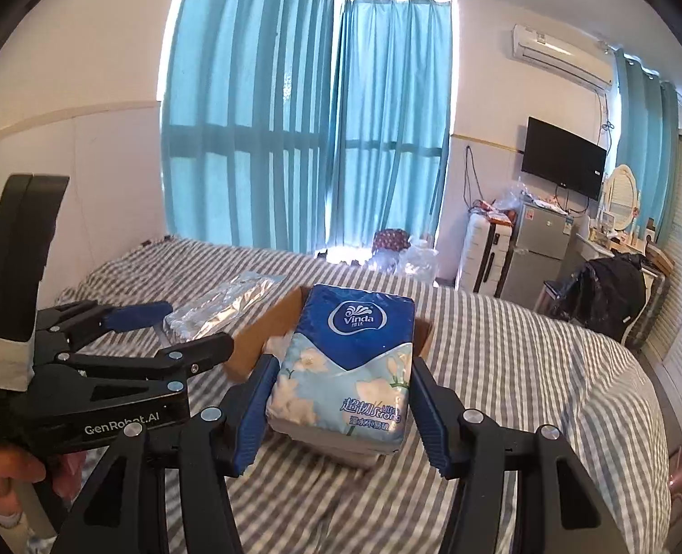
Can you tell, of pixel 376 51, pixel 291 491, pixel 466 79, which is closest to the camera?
pixel 291 491

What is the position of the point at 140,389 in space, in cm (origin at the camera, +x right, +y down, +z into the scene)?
(-8.4, 4.6, 8.8)

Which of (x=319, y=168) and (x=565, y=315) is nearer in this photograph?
(x=565, y=315)

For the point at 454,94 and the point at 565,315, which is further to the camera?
the point at 454,94

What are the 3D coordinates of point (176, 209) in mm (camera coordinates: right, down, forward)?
(-634, -266, 919)

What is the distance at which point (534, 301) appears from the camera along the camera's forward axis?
1.598 metres

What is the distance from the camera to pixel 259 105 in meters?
1.169

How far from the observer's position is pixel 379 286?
600mm

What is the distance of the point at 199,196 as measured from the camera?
102.9 centimetres

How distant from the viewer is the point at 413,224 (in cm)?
225.7

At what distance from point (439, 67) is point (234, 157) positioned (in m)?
1.696

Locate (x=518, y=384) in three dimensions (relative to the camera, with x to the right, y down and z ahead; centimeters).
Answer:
(29.0, 17.1, 36.2)

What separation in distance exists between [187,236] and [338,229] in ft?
4.985

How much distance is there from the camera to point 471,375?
378mm

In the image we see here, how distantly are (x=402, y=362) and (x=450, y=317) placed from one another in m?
0.436

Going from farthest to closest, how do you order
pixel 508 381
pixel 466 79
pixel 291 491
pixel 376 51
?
pixel 376 51 > pixel 466 79 > pixel 508 381 > pixel 291 491

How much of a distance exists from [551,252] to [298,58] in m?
2.014

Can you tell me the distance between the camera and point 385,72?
175.6cm

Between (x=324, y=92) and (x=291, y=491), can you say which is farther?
(x=324, y=92)

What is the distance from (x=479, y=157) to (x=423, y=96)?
2.112 feet

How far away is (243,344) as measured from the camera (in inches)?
13.59

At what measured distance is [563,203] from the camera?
1549 millimetres

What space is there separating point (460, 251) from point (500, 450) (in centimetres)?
221.0
